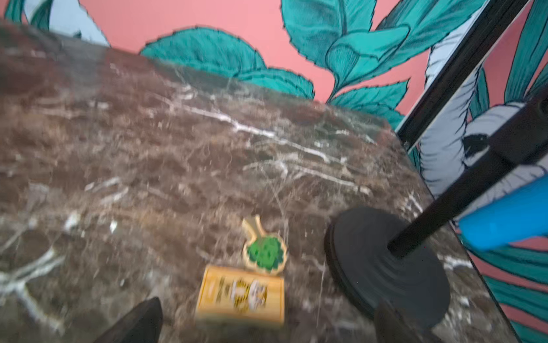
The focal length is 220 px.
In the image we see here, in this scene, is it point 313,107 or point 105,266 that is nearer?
point 105,266

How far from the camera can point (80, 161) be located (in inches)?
8.32

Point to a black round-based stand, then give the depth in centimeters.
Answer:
[387,272], 19.7 centimeters

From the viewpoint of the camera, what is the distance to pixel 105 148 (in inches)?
9.07

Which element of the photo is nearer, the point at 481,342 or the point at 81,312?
the point at 81,312

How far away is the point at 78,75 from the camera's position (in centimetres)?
30.7

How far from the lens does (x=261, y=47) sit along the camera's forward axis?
38.8cm

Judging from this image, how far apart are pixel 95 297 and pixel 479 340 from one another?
1.001 feet

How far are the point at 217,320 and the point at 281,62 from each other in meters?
0.38

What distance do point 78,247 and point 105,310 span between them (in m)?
0.05

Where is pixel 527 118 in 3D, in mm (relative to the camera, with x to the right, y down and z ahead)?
(132, -25, 121)

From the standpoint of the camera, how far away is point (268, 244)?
19.3 cm

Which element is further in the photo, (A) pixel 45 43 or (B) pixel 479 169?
(A) pixel 45 43

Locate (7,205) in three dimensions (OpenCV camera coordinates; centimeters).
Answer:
(-21.3, 2.5, 16.6)

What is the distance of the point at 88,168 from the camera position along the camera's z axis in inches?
8.19

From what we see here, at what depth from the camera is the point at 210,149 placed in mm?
271

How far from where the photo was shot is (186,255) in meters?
0.17

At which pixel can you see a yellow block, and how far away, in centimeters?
(241, 296), 15.1 centimeters

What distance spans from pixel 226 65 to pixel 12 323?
1.286 feet
